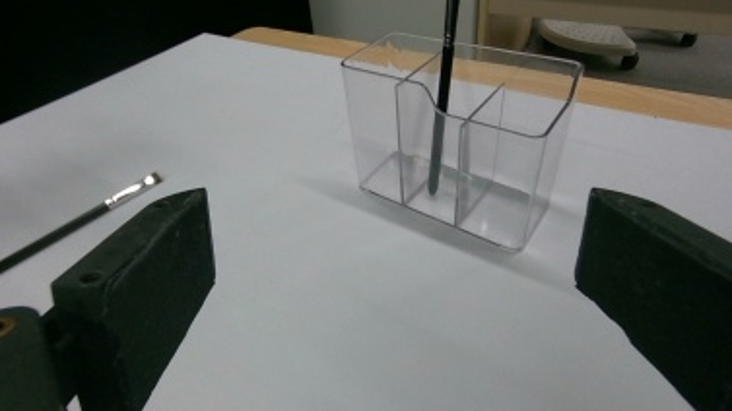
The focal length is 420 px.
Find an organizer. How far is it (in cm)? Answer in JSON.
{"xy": [503, 117], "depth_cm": 26.8}
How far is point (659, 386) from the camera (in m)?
0.189
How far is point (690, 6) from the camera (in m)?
1.103
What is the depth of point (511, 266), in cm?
25.0
